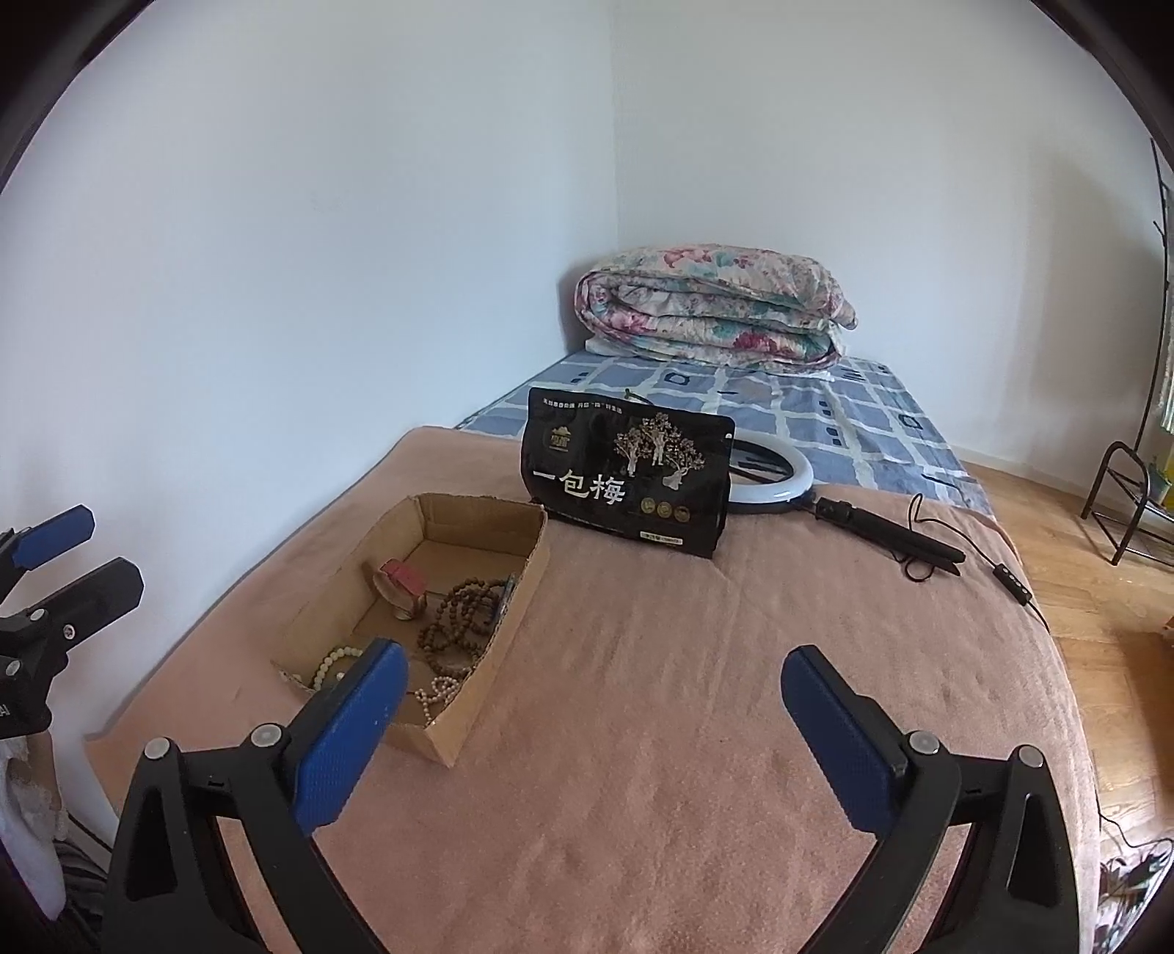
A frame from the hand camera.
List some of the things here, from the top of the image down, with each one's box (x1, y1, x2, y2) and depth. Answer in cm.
1. folded floral quilt: [576, 244, 856, 374]; 104.0 cm
2. black snack bag: [521, 388, 734, 557]; 47.8 cm
3. white ring light: [729, 429, 814, 507]; 52.7 cm
4. cardboard box: [272, 494, 547, 767]; 49.4 cm
5. black tripod handle: [814, 498, 966, 575]; 47.7 cm
6. brown bead necklace: [418, 578, 507, 680]; 39.3 cm

